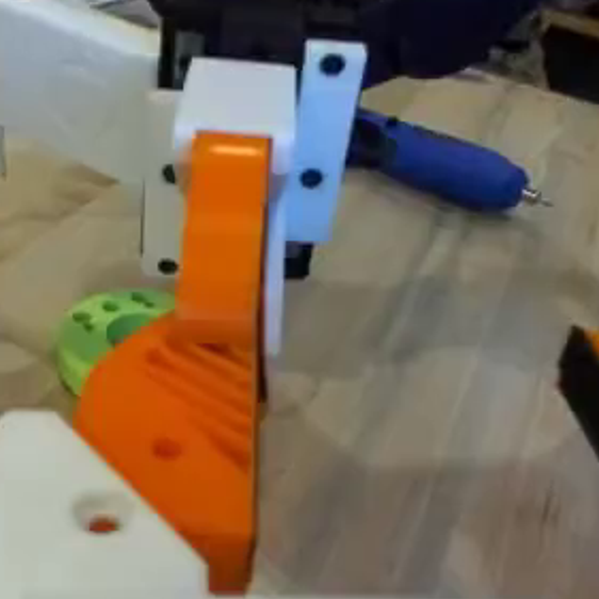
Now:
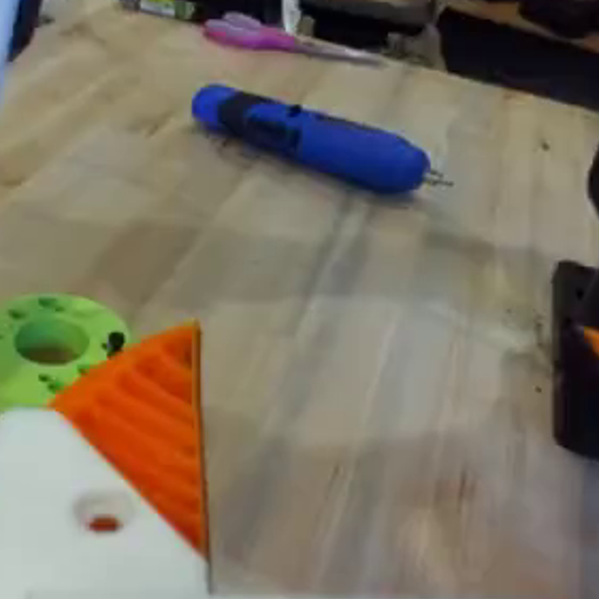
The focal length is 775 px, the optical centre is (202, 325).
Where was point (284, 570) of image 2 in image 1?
[358, 576]
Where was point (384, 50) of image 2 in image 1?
[486, 65]
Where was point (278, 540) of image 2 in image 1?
[353, 546]
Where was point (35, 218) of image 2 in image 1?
[130, 216]
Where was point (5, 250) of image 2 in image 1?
[100, 245]
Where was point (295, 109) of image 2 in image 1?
[391, 121]
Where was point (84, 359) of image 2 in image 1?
hidden
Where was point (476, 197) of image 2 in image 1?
[575, 218]
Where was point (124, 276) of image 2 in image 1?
hidden
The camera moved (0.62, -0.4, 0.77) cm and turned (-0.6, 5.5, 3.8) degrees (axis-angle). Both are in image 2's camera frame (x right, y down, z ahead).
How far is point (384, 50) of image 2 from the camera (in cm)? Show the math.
In image 1: (486, 65)
Lens distortion: small
With the camera's turn undone = (486, 65) rotated by (0.6, -5.5, -3.8) degrees = (388, 48)
Disparity in x = 388 − 384 = 4 px, too small to triangulate
Depth by eye ≈ 141.1 cm
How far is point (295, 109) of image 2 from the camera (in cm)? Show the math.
In image 1: (391, 121)
Lens distortion: small
With the camera's turn undone = (391, 121) rotated by (0.6, -5.5, -3.8) degrees = (300, 107)
Disparity in x = 300 − 295 = 5 px, too small to triangulate
Depth by eye ≈ 64.4 cm
